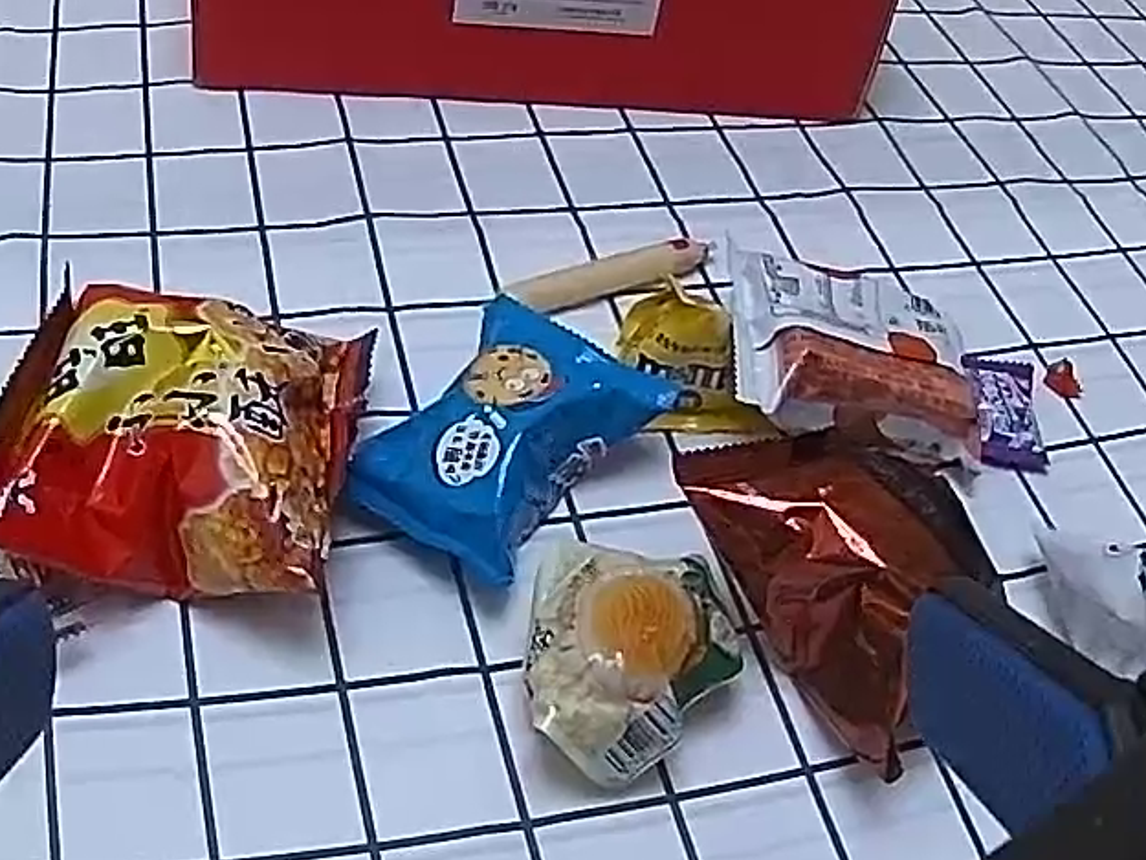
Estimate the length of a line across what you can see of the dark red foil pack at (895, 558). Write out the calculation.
Actual size ≈ 6.2 cm
Endpoints: (763, 630), (968, 519)
Size in pixels = √((968 − 763)² + (630 − 519)²) = 233 px
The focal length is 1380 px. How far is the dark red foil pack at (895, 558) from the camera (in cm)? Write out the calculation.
Distance from the camera = focal length × actual size ÷ size in pixels = 1380 × 6.2 ÷ 233 = 36.7 cm
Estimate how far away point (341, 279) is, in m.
0.470
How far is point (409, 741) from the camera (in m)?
0.336
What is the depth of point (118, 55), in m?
0.560
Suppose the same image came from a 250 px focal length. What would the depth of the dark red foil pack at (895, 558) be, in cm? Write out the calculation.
Distance from the camera = focal length × actual size ÷ size in pixels = 250 × 6.2 ÷ 233 = 6.7 cm
